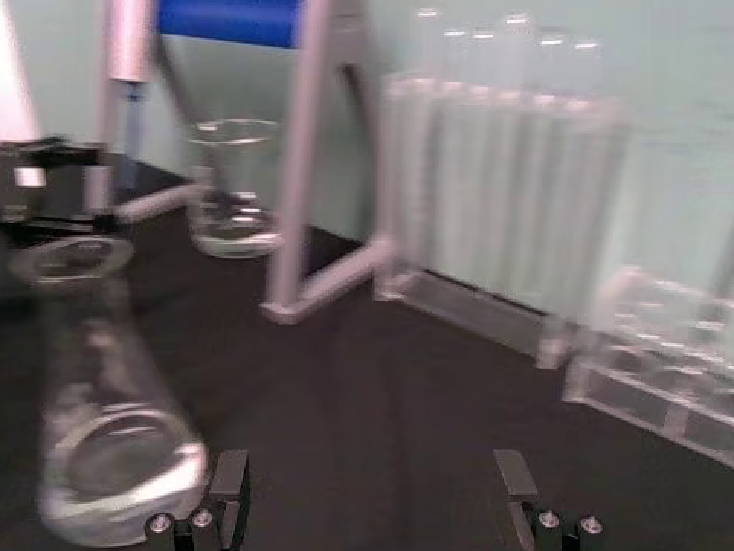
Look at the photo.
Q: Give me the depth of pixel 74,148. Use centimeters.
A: 44.7 centimetres
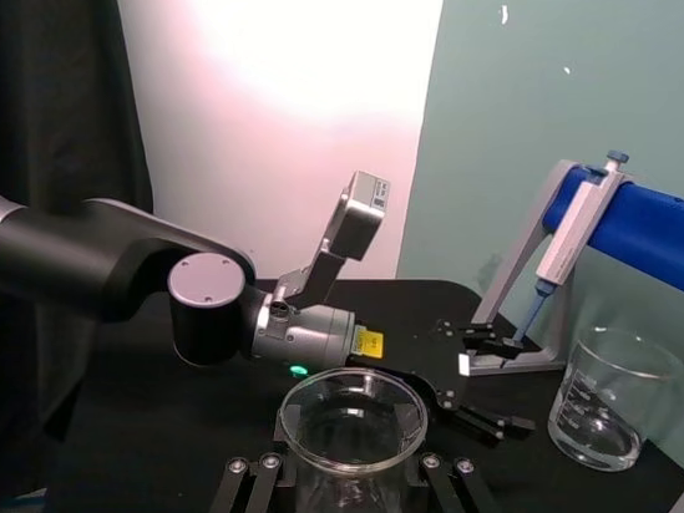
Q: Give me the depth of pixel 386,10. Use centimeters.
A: 97.0 centimetres
